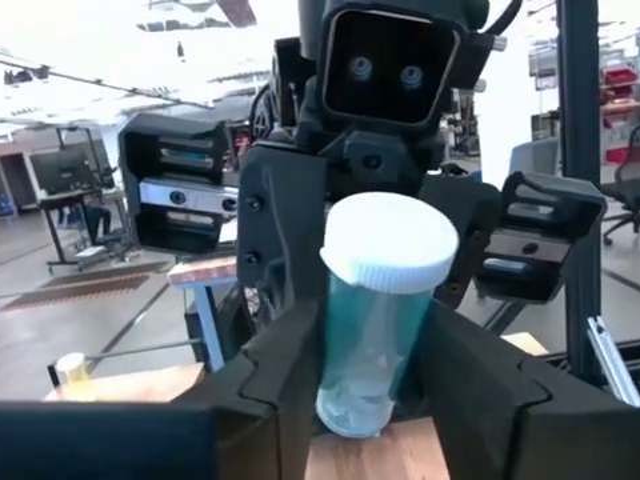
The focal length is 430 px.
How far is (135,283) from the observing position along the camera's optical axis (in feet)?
14.672

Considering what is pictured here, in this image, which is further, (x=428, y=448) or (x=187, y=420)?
(x=428, y=448)

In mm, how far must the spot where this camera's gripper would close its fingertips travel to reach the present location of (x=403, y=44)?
113

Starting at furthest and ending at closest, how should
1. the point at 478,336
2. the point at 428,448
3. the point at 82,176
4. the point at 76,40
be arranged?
the point at 82,176 > the point at 76,40 > the point at 428,448 > the point at 478,336

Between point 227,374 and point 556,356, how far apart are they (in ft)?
2.282

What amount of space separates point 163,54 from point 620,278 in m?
4.636

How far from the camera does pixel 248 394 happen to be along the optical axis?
60 mm

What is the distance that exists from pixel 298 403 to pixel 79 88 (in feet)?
18.042

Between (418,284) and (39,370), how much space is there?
11.515ft

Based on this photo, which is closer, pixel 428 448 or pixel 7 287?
pixel 428 448

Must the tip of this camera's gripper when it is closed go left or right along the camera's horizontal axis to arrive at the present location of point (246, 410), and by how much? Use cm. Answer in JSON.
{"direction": "left", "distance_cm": 2.4}

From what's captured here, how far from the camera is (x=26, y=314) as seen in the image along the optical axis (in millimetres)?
4092

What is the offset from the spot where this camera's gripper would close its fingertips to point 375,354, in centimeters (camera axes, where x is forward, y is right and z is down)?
(-1.6, -0.2, 0.5)

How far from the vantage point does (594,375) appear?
586 millimetres

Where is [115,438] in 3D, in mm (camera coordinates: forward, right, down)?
(35, -16, 16)

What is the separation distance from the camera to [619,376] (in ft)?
1.751

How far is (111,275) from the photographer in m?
4.888

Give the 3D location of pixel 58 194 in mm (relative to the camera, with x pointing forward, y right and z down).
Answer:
(5015, -2984, -523)

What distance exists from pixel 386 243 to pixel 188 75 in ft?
16.812

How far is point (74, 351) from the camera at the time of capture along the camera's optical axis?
3.131 metres

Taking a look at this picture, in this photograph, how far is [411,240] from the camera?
3.41 inches

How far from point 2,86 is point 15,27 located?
2.622 feet

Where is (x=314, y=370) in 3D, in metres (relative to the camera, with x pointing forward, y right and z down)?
(0.091, -0.001, 0.027)

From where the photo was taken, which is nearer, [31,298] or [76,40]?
[76,40]

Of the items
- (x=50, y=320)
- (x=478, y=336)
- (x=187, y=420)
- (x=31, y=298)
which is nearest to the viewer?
(x=187, y=420)

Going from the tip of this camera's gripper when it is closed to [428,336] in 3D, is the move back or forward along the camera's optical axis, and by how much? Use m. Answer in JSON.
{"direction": "back", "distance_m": 0.017}

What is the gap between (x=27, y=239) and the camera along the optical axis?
5544 millimetres
